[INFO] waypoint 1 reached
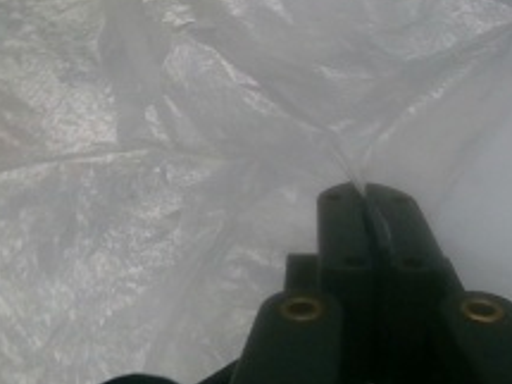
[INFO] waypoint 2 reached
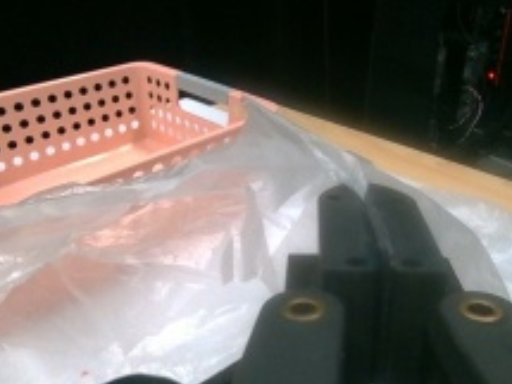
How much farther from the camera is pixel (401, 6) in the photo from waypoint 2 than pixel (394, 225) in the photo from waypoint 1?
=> 144.9 centimetres
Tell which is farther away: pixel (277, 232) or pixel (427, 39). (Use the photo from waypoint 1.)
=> Pixel (427, 39)
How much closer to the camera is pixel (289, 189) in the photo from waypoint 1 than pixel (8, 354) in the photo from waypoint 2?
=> 16.5 centimetres
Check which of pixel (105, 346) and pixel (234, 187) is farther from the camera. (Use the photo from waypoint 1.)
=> Pixel (234, 187)
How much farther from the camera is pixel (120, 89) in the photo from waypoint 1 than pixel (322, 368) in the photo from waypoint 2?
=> 12.2 centimetres
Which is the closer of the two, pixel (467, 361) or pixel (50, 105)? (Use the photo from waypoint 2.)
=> Pixel (467, 361)
